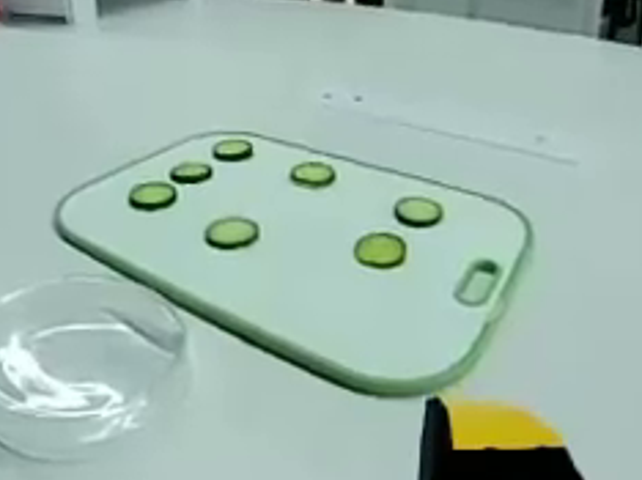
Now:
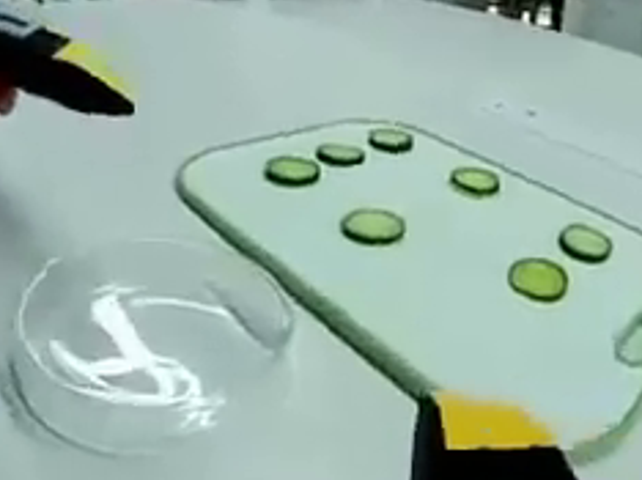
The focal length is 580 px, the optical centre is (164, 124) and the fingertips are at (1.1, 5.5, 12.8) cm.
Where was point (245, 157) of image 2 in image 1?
[109, 190]
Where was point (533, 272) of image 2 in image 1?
[376, 245]
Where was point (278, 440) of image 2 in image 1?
[195, 423]
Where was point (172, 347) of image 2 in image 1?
[91, 365]
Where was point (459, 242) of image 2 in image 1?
[307, 231]
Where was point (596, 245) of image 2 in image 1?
[428, 212]
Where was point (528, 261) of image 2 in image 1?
[370, 237]
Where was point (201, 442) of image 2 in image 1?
[131, 442]
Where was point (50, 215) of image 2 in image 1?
out of view
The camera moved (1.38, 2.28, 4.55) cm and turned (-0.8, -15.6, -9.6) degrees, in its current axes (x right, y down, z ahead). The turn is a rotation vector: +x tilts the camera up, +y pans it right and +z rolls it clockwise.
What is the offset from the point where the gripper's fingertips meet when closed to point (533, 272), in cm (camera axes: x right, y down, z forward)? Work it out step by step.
Same point in image 1: (376, 245)
Lens distortion: too large to triangulate
Depth ≈ 23.4 cm
Right of the camera ≈ 18.0 cm
Down from the camera ≈ 7.2 cm
From the fingertips = (right, down, depth) - fingertips = (18.0, 7.2, 23.4) - (1.1, 5.5, 12.8) = (16.9, 1.7, 10.6) cm
If I closed now, would that point be between the fingertips? no
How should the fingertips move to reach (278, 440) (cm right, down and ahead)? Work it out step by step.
Same point in image 1: (195, 423)
Lens distortion: too large to triangulate
Depth ≈ 16.8 cm
Right of the camera ≈ 3.7 cm
Down from the camera ≈ 10.4 cm
From the fingertips = (right, down, depth) - fingertips = (3.7, 10.4, 16.8) - (1.1, 5.5, 12.8) = (2.6, 4.9, 4.0) cm
If I closed now, would that point be between the fingertips? no
